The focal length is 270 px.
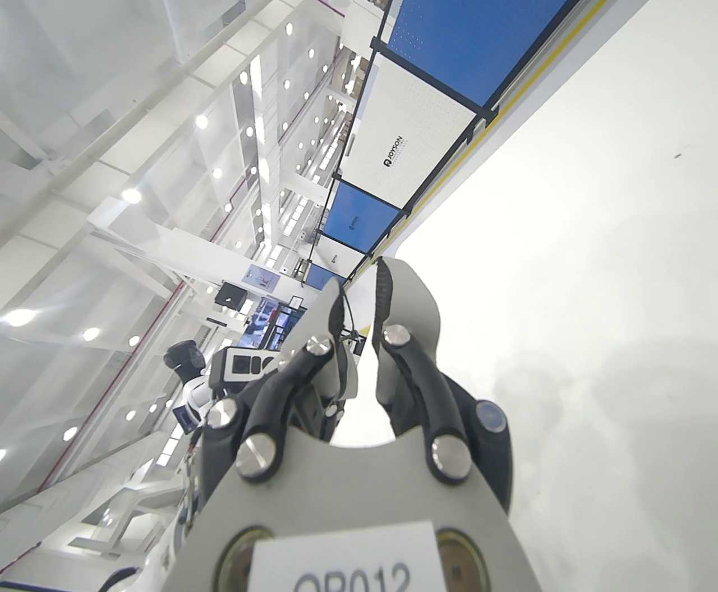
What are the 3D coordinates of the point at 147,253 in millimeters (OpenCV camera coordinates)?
(-3352, -443, 3857)

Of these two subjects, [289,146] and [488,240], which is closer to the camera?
[488,240]

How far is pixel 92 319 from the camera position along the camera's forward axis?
411.5 cm

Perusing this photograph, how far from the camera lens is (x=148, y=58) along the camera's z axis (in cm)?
363.8

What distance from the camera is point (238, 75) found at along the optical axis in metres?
4.555

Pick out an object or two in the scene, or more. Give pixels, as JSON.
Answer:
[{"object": "zip tie", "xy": [351, 314]}]

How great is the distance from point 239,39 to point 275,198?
2870mm

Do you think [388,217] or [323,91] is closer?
[388,217]

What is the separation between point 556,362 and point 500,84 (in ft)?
7.749

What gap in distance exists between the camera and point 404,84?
6.559 ft

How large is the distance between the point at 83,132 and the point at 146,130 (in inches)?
27.93

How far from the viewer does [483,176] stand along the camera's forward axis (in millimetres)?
417

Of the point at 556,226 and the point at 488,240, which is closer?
the point at 556,226

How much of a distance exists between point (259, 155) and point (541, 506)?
6783 millimetres

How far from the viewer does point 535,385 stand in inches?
7.64

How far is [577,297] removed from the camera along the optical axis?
194mm

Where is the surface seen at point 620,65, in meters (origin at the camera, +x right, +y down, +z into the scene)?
(0.249, -0.210, 0.244)

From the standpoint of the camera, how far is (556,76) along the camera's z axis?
1.409 m
